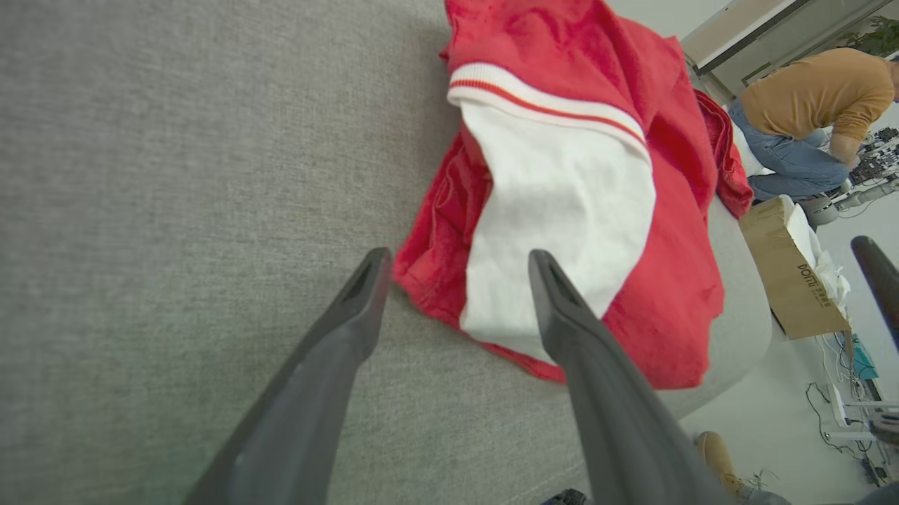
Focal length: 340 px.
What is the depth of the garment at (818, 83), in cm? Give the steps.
Physical size ≈ 30.3 cm
Edges: (817, 128), (819, 54)
Size in pixels = sqrt((819 - 817)^2 + (128 - 54)^2) = 74 px
Depth = focal length * physical size / size in pixels = 340 * 30.3 / 74 = 139.2 cm
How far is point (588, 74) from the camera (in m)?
0.141
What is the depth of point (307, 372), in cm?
6.8
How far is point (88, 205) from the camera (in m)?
0.084
